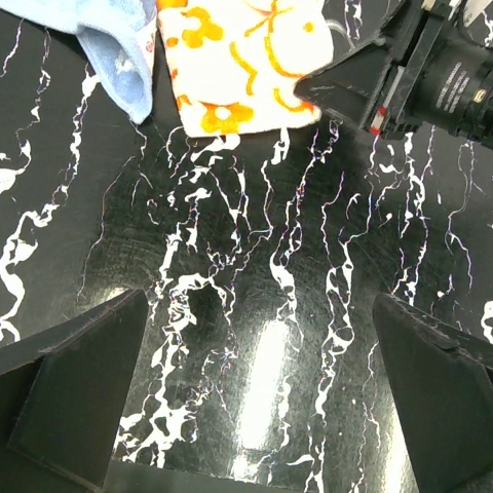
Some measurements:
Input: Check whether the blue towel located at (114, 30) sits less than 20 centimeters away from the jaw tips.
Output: No.
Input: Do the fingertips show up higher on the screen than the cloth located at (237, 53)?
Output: No.
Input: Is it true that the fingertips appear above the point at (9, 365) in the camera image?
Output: Yes.
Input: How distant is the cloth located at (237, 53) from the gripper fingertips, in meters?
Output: 0.277 meters.
